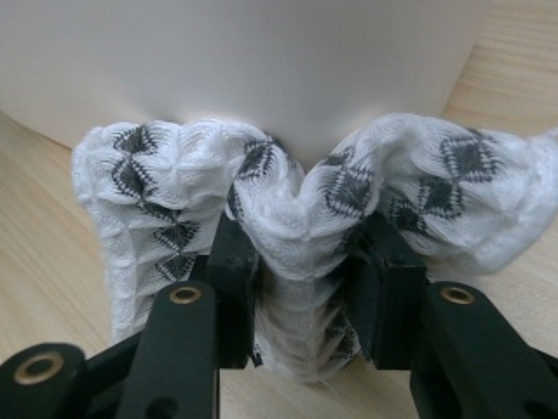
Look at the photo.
<question>Of the point at column 412, row 147 and the point at column 527, row 112, which one is farther from the camera?</question>
<answer>The point at column 527, row 112</answer>
<question>Of the point at column 187, row 285 and the point at column 163, row 262, which one is farther from the camera?</question>
<answer>The point at column 163, row 262</answer>
<question>Of the point at column 227, row 365 and the point at column 25, row 254, which one is farther from the camera?</question>
<answer>The point at column 25, row 254</answer>
<question>The patterned sock at pixel column 306, row 201 is how far from the camera? In centimetres, please.</question>
<answer>7.7 centimeters</answer>
<question>What's the depth of the point at column 173, row 267 in this frame? In centimetres, please.</question>
<answer>9.7 centimeters</answer>
